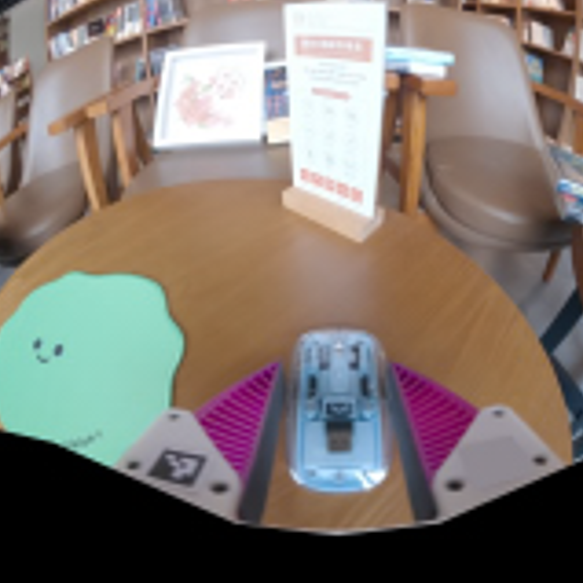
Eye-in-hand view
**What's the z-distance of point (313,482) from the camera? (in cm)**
13 cm

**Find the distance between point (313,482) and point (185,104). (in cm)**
88 cm

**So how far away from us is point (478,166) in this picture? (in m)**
0.60 m

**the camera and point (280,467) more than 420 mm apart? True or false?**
false

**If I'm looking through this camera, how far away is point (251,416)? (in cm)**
11 cm

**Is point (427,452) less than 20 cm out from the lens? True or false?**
true

